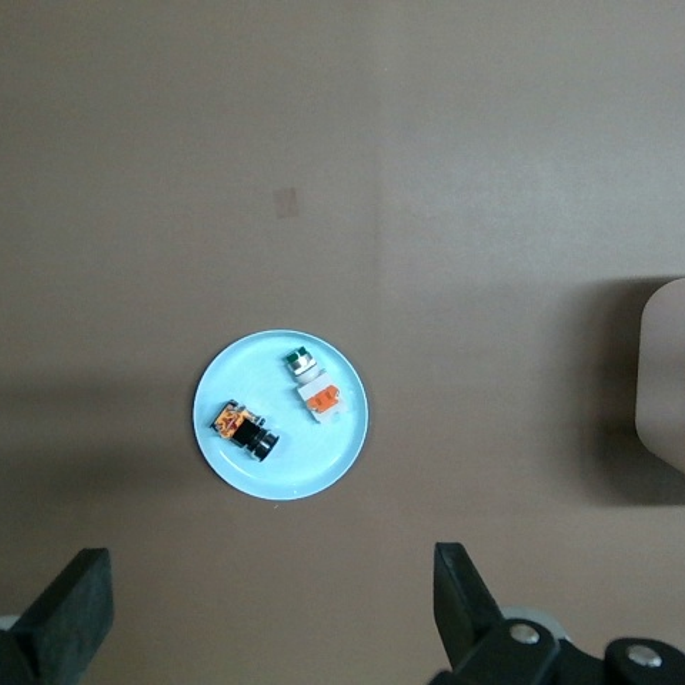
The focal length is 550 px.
fingertips → the white-and-grey component (centimetres) = 41
required lateral move for the orange switch = left
the orange switch offset from fingertips along pointing direction (centimetres) = 41
the light blue plate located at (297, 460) depth (from camera) (centimetres) = 60
